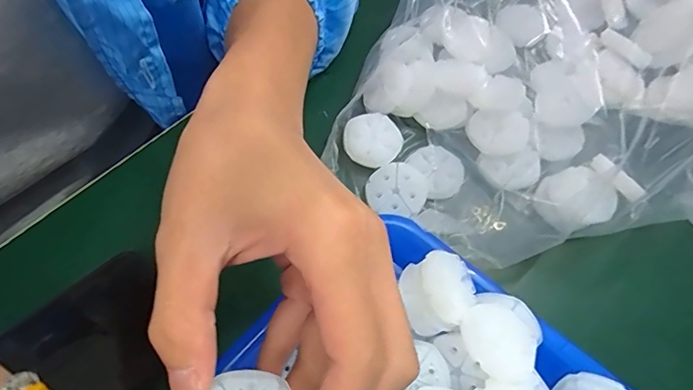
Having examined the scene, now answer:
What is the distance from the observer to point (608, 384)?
246 millimetres

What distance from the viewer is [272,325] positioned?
0.664ft

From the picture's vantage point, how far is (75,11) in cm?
22.9

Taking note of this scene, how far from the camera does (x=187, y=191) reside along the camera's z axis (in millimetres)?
176

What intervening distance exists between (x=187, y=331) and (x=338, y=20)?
251mm

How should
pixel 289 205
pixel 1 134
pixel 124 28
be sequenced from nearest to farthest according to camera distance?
pixel 289 205, pixel 124 28, pixel 1 134

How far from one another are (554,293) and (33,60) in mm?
352

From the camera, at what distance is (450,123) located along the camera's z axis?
1.115 feet

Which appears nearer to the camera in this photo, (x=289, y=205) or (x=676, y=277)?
(x=289, y=205)

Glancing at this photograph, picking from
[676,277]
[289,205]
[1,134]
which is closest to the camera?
[289,205]

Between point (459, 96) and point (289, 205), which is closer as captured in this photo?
point (289, 205)

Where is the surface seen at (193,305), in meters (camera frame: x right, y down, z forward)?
(-0.053, 0.038, 0.155)

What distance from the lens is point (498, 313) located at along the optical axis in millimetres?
245

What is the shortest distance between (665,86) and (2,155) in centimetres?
47.1

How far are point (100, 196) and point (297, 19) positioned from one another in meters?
0.170

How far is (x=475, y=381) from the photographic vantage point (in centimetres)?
24.8

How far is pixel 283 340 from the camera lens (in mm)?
197

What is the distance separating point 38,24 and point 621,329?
0.398 metres

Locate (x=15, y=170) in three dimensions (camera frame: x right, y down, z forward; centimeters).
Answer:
(-22.7, -1.7, 29.9)

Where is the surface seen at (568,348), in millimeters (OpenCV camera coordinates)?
(113, 81, 258)

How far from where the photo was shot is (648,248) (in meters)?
0.317

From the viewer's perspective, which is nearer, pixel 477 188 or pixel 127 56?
pixel 127 56

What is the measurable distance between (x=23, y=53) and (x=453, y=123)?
0.269m
